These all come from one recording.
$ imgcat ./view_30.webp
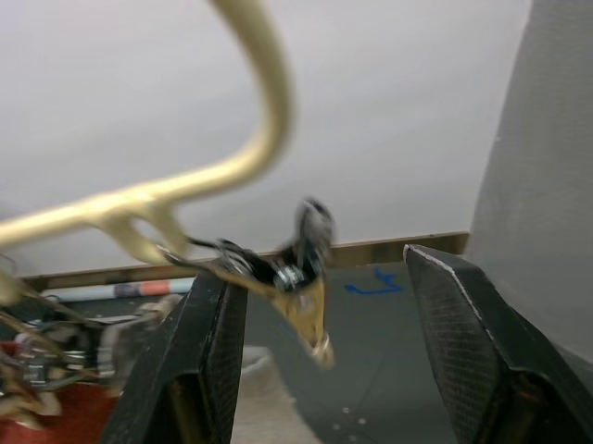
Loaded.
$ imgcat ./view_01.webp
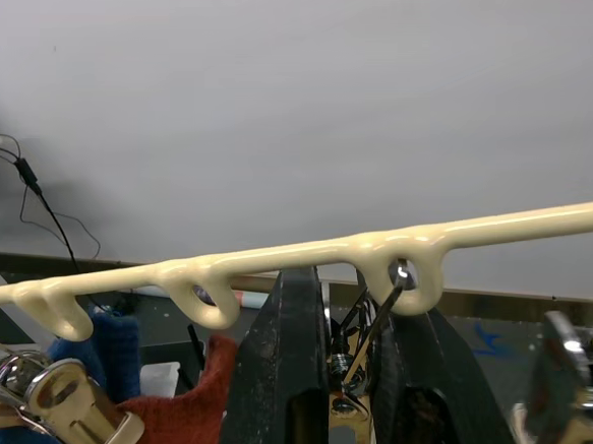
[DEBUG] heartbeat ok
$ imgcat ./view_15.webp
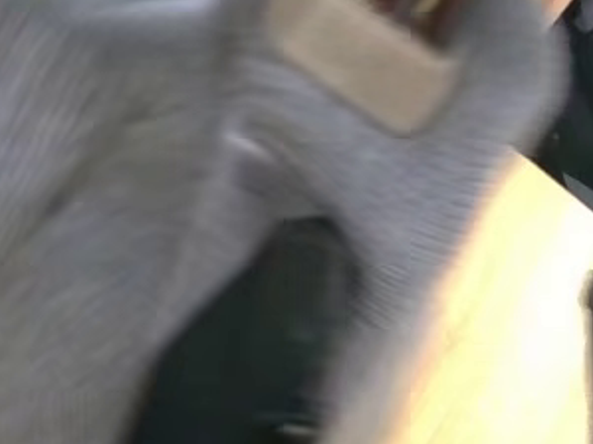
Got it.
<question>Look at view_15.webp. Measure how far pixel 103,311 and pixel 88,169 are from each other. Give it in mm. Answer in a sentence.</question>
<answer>The 3D distance between pixel 103,311 and pixel 88,169 comes to 17 millimetres.</answer>
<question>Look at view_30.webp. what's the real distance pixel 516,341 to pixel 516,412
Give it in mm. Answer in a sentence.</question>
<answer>The actual distance between pixel 516,341 and pixel 516,412 is close to 12 millimetres.</answer>
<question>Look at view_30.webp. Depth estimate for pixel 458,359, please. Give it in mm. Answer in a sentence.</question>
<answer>The range from the camera to pixel 458,359 is 73 millimetres.</answer>
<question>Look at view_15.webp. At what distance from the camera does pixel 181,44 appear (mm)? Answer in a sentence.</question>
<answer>The camera's distance to pixel 181,44 comes out to 94 millimetres.</answer>
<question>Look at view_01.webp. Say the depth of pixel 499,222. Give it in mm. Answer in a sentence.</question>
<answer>The z-distance from the camera to pixel 499,222 is 62 millimetres.</answer>
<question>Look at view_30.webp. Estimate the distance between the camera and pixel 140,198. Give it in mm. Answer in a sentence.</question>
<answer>The camera is separated from pixel 140,198 by 68 millimetres.</answer>
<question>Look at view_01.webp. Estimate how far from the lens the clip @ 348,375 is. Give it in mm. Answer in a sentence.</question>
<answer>The clip @ 348,375 lies at roughly 75 millimetres from the camera.</answer>
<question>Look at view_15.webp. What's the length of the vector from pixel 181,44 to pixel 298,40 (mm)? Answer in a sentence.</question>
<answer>The distance of pixel 181,44 from pixel 298,40 is about 14 millimetres.</answer>
